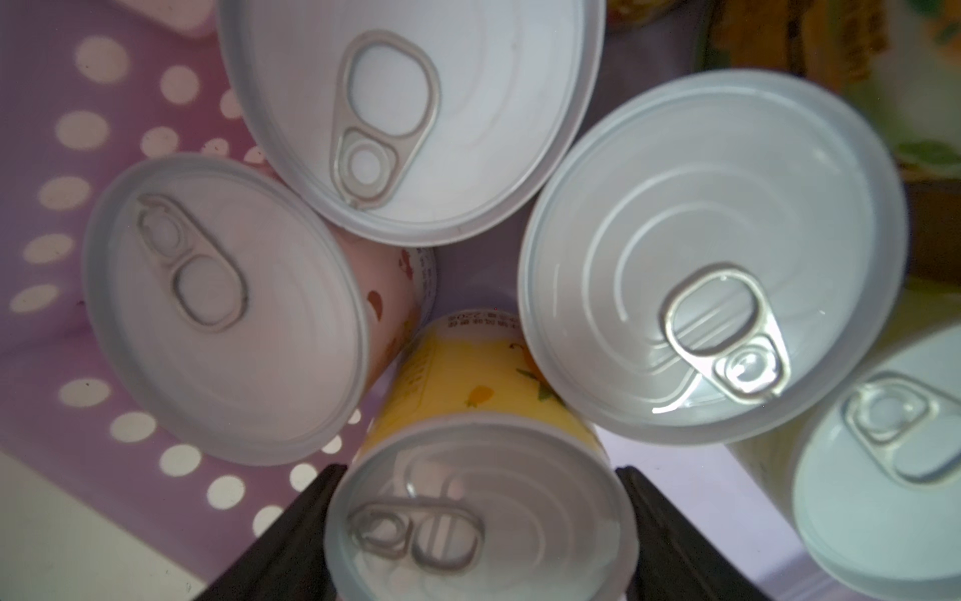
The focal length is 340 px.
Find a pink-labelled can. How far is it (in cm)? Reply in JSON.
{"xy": [255, 314], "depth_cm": 8.7}
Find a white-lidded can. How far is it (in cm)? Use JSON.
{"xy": [415, 109], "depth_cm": 7.0}
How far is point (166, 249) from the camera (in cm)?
8.4
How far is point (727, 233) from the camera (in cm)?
7.0
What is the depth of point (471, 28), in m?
0.065
